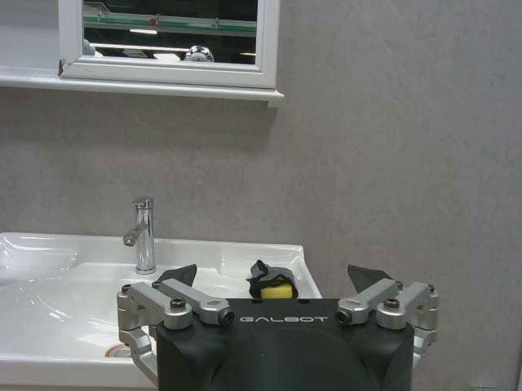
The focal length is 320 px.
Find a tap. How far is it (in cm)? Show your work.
Pixel: (148, 265)
Endpoints: (137, 198), (139, 274)
Apparent size = √((139 − 137)² + (274 − 198)²) = 76 px
Physical size ≈ 19.3 cm
Distance from the camera = focal length × physical size ÷ apparent size = 320 × 19.3 ÷ 76 = 81.3 cm
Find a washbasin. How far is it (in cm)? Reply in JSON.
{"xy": [60, 280], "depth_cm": 74.5}
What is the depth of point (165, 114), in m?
0.827
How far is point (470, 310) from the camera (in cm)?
91.9
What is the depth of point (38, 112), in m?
0.816
